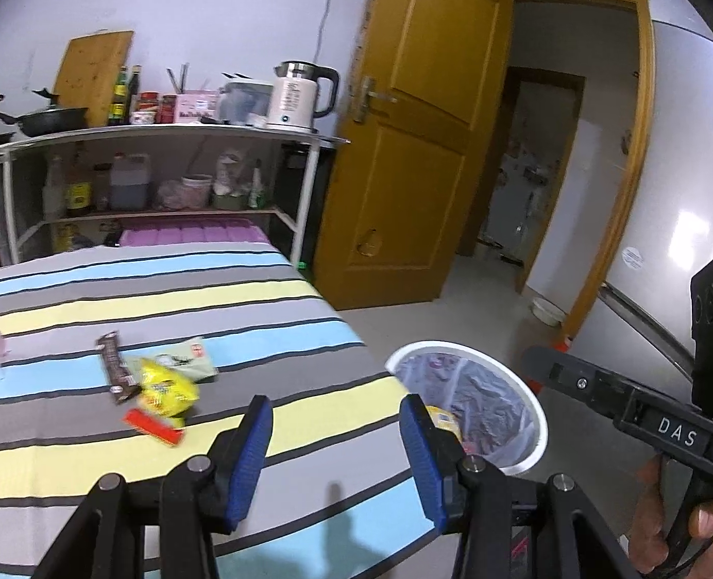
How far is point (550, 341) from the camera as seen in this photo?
1.745m

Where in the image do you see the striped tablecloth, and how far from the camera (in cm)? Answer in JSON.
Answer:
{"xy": [82, 430], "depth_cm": 15.0}

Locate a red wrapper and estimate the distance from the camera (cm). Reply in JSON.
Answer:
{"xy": [154, 427], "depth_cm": 17.9}

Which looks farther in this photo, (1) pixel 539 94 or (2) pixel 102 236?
(1) pixel 539 94

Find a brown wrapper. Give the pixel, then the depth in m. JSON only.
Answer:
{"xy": [115, 368], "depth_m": 0.208}

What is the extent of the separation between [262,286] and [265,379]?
0.574 ft

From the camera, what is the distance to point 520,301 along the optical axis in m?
2.248

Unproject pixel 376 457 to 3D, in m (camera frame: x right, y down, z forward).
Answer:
(0.017, 0.126, 0.216)

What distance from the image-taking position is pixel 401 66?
970 millimetres

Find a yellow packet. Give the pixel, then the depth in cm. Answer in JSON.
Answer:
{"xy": [167, 391], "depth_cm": 18.6}

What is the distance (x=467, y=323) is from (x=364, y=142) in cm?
107.2

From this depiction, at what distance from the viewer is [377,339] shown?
4.241 ft

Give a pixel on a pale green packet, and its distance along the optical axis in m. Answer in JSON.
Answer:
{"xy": [192, 360], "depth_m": 0.252}

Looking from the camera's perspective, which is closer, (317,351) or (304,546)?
(304,546)

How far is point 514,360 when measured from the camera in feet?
4.662

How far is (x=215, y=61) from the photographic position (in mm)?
942

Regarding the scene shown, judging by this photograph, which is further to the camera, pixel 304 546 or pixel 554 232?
pixel 554 232

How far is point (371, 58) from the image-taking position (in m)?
0.911

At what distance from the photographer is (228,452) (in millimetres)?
75

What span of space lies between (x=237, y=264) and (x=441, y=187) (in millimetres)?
1180

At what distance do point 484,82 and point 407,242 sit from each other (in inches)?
35.95

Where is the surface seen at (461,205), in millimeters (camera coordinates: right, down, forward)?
(536, -431, 1515)
